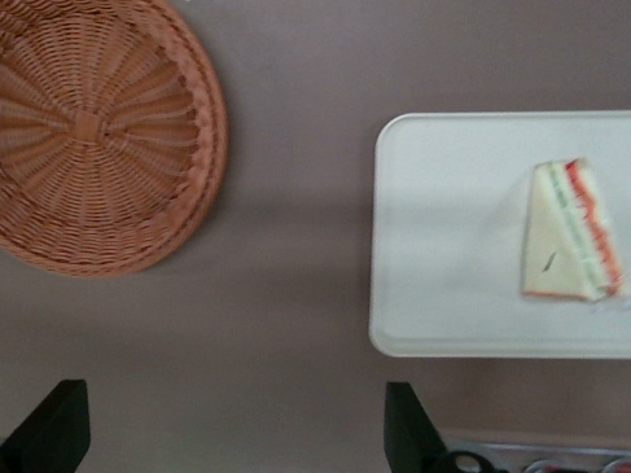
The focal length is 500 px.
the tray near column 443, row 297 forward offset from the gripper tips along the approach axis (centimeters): 37.4
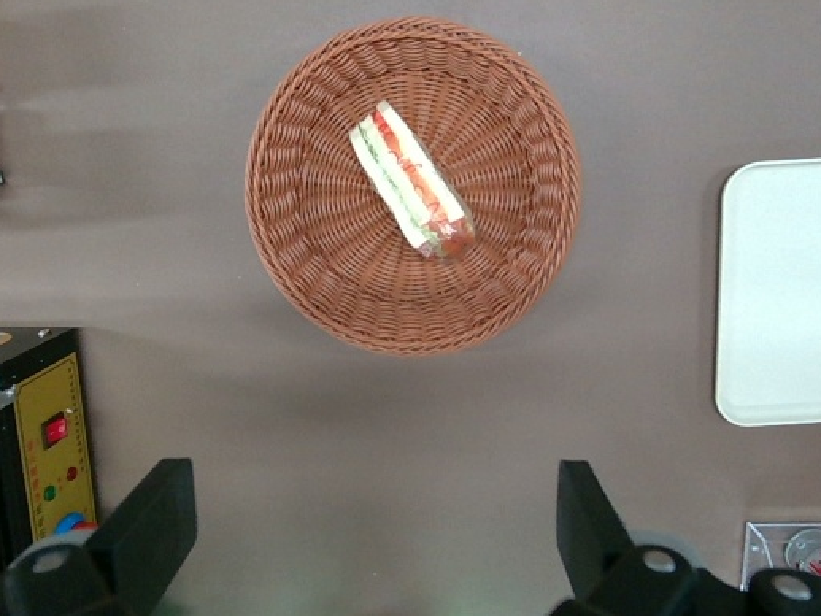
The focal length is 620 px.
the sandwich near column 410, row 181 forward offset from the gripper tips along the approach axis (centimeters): 34.0
